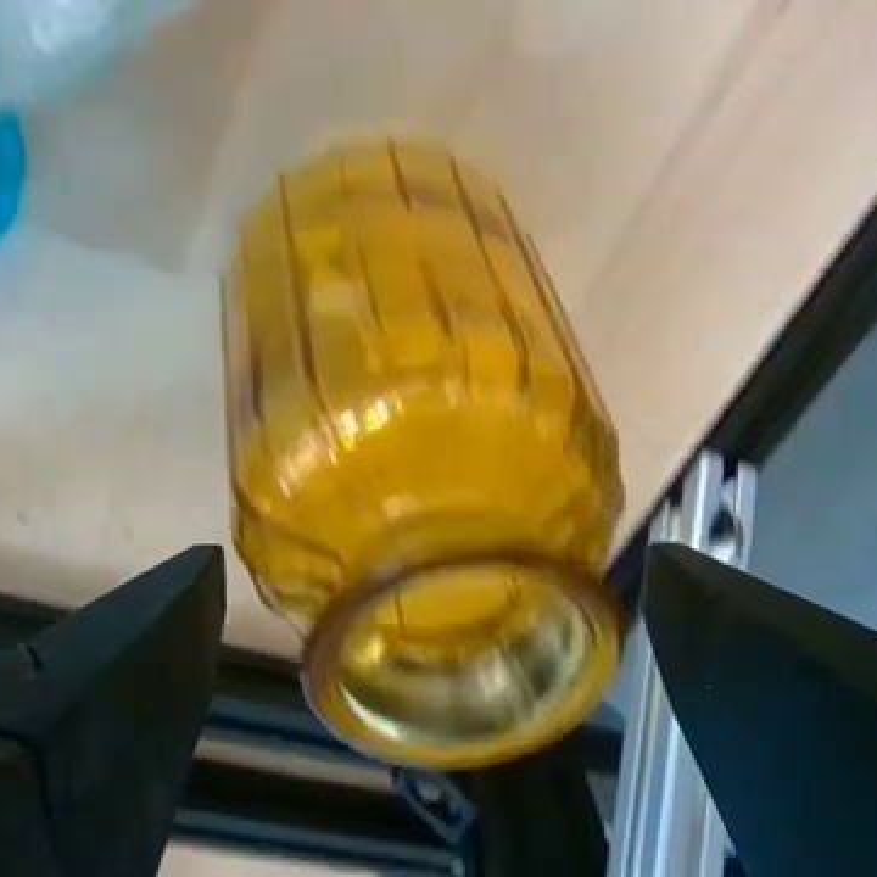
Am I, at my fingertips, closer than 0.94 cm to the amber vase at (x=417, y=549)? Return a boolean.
False

